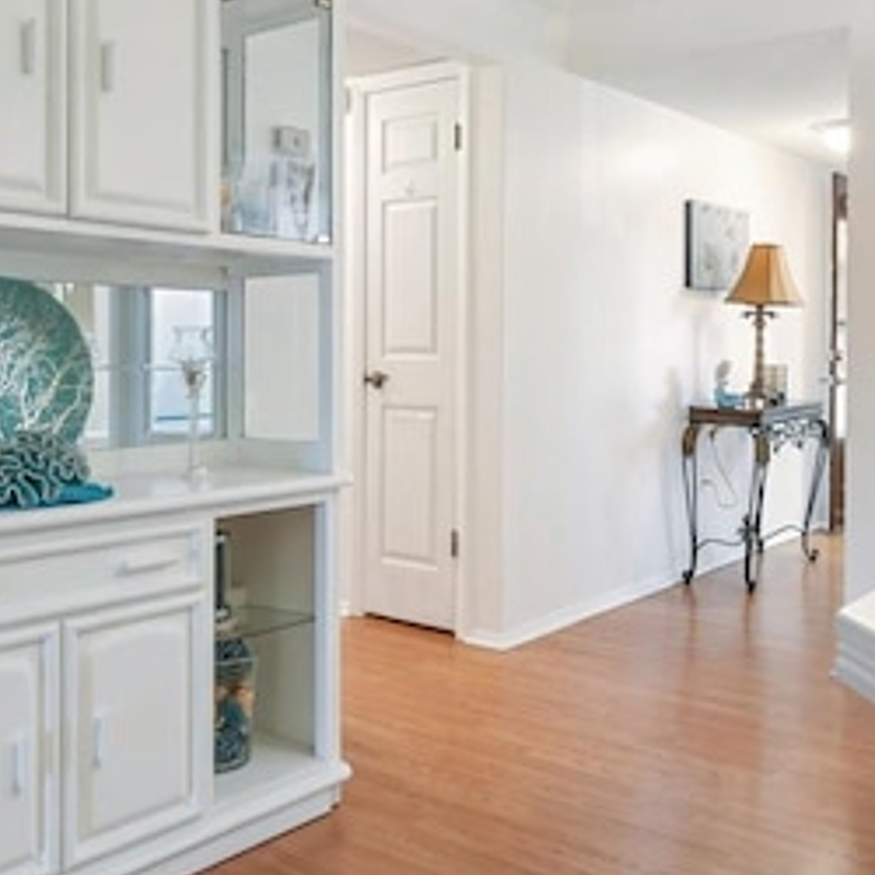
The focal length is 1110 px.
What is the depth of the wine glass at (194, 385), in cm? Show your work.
Edges: (192, 327), (192, 484)
True size ≈ 37.5 cm
Size in pixels = 484 - 327 = 157 px
Distance from the camera = focal length · true size / size in pixels = 1110 · 37.5 / 157 = 265.1 cm
